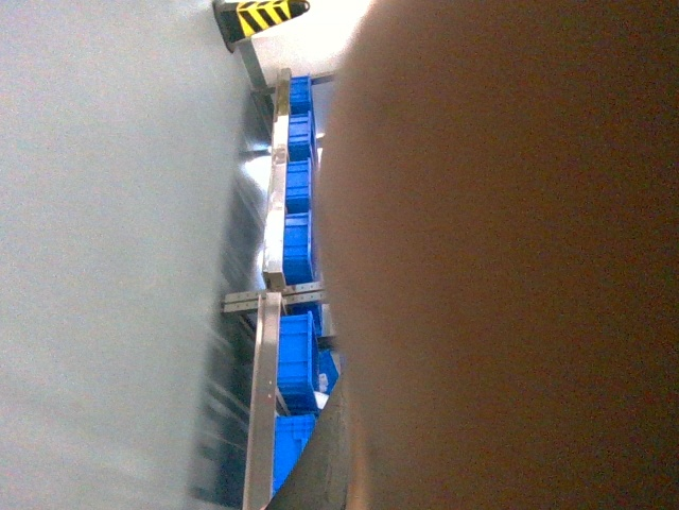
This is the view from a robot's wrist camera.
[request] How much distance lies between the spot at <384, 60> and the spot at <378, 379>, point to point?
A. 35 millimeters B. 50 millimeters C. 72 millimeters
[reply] B.
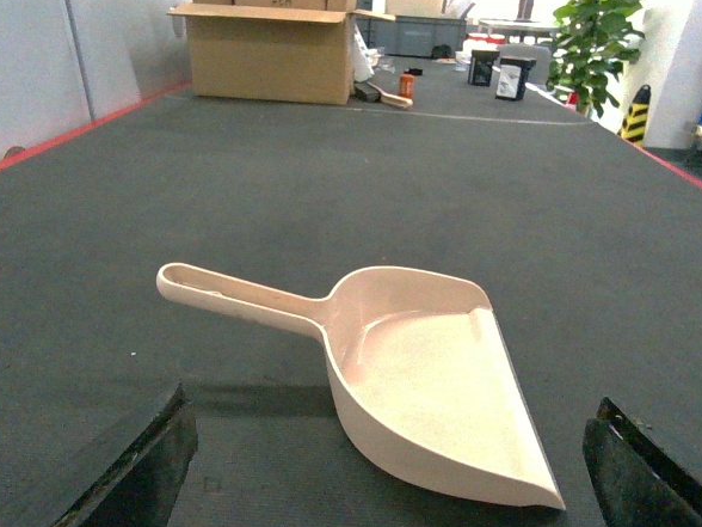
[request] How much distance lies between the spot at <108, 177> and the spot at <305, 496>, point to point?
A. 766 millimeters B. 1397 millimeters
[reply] A.
